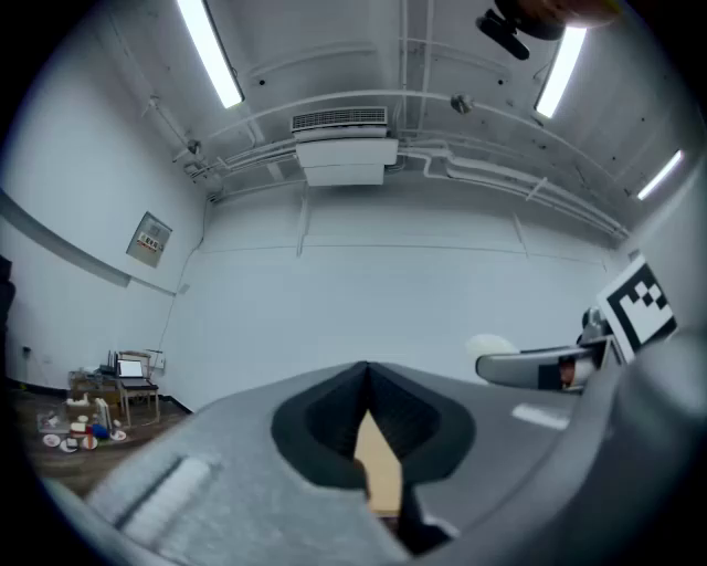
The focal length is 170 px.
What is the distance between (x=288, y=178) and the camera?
183.9 centimetres

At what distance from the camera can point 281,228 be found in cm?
170.0

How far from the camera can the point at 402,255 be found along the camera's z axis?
4.947ft

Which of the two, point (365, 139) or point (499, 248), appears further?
point (499, 248)

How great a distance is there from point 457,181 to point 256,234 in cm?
259.9

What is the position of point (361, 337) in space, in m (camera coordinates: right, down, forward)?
(0.026, 0.449, 1.289)

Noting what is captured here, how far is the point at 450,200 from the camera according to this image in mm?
1718

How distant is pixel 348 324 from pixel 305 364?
48.3 cm

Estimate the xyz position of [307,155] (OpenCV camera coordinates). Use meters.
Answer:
(-0.471, -1.173, 1.295)

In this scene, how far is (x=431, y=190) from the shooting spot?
1.779 meters

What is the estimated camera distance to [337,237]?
5.283ft

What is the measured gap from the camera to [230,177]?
5.505ft

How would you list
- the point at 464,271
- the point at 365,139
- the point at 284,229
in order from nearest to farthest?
1. the point at 365,139
2. the point at 464,271
3. the point at 284,229

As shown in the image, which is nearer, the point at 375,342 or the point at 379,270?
the point at 375,342

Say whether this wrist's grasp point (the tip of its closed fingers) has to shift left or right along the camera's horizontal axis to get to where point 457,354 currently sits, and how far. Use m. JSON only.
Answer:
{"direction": "right", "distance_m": 0.803}

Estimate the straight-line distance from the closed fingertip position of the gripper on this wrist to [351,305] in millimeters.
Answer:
1281

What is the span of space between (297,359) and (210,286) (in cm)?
134.4

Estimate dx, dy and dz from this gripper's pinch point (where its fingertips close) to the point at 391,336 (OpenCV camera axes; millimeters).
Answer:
(256, 386, 1168)

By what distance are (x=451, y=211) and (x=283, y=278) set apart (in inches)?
75.67

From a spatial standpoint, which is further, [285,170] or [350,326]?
[285,170]

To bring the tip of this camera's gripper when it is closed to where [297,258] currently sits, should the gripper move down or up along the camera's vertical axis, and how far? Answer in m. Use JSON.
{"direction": "up", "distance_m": 0.283}

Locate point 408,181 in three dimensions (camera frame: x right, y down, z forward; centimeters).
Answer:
(61.5, -123.7, 184.2)

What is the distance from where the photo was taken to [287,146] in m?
1.400

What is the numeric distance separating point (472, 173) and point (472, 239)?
26.59 inches

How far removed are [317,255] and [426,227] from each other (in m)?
1.145

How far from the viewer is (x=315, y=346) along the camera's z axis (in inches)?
50.47

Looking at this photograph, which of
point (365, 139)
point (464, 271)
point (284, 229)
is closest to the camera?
point (365, 139)
